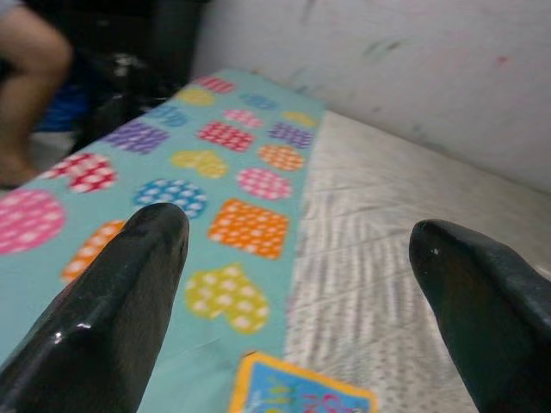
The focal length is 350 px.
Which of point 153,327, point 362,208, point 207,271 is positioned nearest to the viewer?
point 153,327

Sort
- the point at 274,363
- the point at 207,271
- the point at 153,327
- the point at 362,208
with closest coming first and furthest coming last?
the point at 153,327 < the point at 274,363 < the point at 207,271 < the point at 362,208

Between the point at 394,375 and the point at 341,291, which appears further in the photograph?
the point at 341,291

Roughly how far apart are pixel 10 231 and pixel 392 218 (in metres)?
0.74

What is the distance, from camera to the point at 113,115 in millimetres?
965

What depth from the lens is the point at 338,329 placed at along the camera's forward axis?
52.2 centimetres

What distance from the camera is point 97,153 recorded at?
2.217ft

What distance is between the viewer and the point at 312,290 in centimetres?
57.1

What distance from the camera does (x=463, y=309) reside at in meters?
0.08

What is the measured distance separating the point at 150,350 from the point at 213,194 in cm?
62.6

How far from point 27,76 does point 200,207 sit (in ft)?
2.14

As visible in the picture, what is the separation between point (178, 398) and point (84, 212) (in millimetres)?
330

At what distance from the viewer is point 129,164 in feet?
2.23

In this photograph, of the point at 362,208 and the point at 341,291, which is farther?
the point at 362,208

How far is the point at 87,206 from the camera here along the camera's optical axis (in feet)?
1.83

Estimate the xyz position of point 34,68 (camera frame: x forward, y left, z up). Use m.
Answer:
(0.884, 0.627, 0.350)

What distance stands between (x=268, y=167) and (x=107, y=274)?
31.15 inches

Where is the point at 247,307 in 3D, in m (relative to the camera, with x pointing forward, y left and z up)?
(0.499, 0.047, -0.145)

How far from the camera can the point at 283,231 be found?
2.188ft

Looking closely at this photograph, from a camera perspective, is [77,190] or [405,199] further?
[405,199]

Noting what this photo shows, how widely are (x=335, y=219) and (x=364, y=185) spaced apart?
229mm

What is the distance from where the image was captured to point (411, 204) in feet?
3.09

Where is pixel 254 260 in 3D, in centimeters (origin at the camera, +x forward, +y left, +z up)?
(58.0, 4.3, -9.0)
